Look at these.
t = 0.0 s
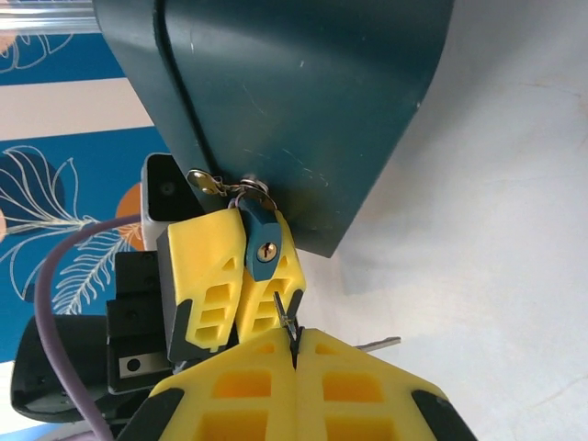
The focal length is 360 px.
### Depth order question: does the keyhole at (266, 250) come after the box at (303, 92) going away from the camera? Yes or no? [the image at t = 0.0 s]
yes

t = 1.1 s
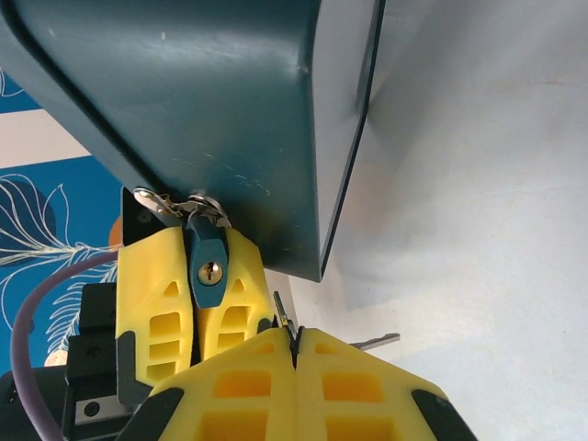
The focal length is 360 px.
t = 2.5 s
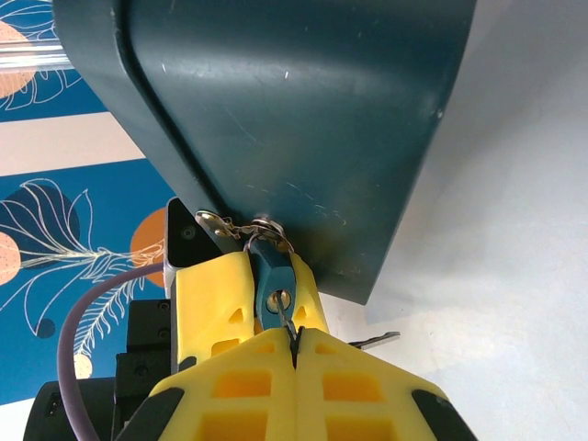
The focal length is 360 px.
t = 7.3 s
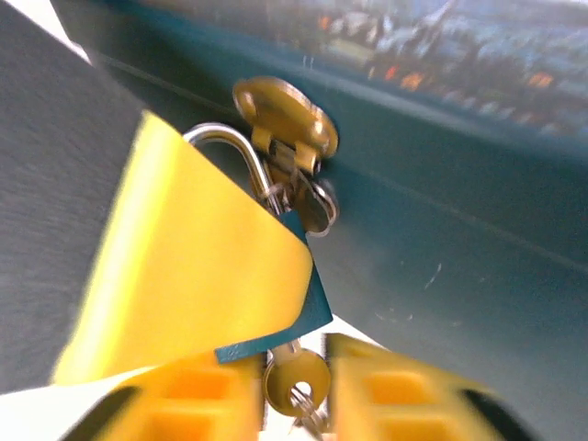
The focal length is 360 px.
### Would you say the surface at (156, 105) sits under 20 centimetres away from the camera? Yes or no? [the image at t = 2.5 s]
yes

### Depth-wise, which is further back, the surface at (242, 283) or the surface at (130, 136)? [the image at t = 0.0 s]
the surface at (130, 136)

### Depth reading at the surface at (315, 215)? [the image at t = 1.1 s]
about 11.6 centimetres

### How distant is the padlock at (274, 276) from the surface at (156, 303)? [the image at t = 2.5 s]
about 9.5 centimetres

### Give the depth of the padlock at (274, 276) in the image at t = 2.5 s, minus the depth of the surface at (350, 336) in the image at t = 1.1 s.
-25.7 centimetres

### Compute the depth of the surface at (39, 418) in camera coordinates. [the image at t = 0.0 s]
about 23.4 centimetres

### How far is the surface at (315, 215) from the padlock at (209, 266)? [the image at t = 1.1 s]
about 3.9 centimetres

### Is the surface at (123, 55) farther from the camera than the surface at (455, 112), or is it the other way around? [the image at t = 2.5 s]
the surface at (455, 112)

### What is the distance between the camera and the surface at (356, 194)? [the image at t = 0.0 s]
about 12.4 centimetres

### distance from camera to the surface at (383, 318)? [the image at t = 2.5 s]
about 33.2 centimetres

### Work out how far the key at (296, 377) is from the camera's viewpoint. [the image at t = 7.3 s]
about 7.5 centimetres

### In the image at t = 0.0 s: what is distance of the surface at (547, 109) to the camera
about 13.0 centimetres

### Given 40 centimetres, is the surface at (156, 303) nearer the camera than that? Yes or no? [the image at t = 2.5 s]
yes

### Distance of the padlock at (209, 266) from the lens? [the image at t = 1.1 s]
about 11.9 centimetres

